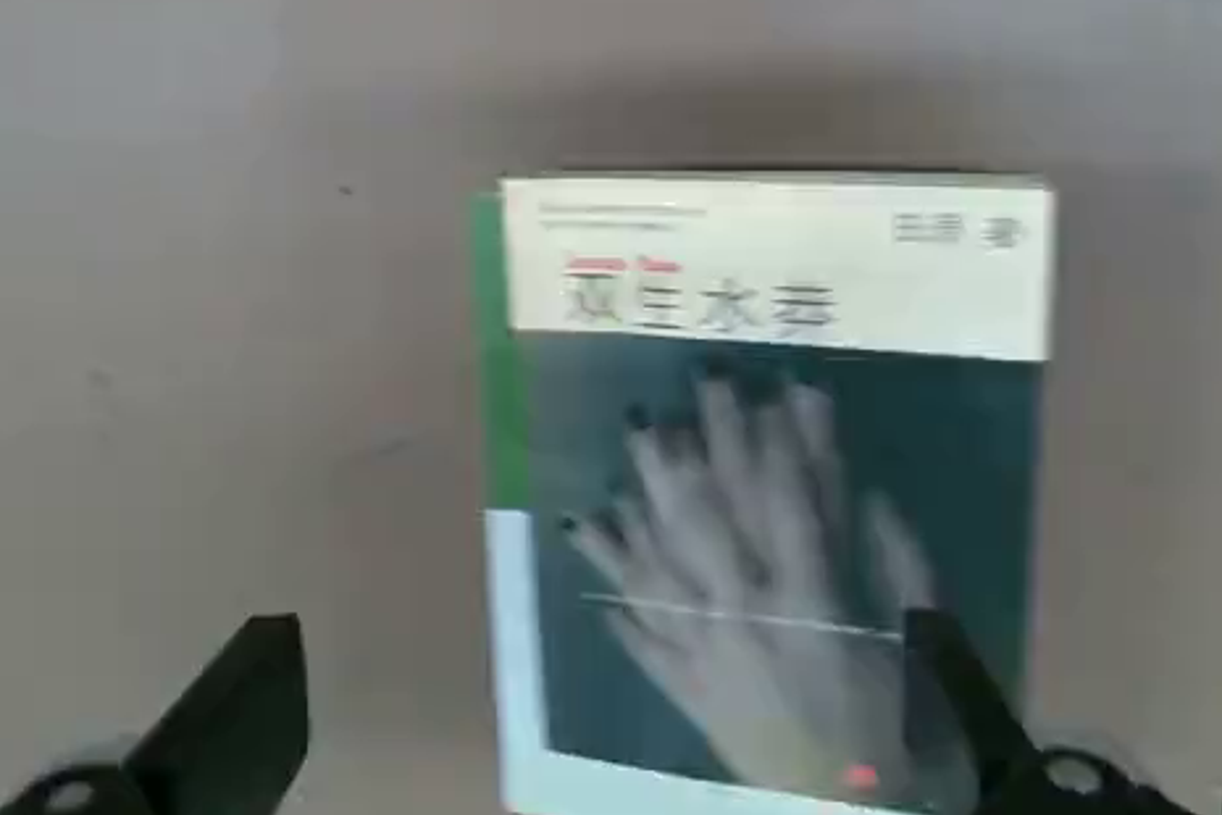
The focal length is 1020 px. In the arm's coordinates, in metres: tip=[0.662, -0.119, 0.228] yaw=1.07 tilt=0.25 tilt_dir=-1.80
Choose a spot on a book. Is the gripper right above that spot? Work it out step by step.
Book: at (760, 379)
Going straight down, the gripper lands at: (768, 342)
Gap right in the image ~ -0.003 m
Gap up in the image ~ -0.012 m
Image right, in the arm's axes = (cos(yaw), sin(yaw)) = (cos(1.07), sin(1.07)) = (0.480, 0.877)
Image up, in the arm's axes = (-sin(yaw), cos(yaw)) = (-0.877, 0.480)
Move = gap right * image right + gap up * image up = -0.003 * (0.480, 0.877) + (-0.012) * (-0.877, 0.480) = (0.009, -0.008) m
Goal = tip + move = (0.662, -0.119) + (0.009, -0.008) = (0.671, -0.127) m
Distance to move = sqrt(0.009**2 + (-0.008)**2) = 0.012 m
Lined up (within 0.02 m)? 0.012 < 0.02, so yes
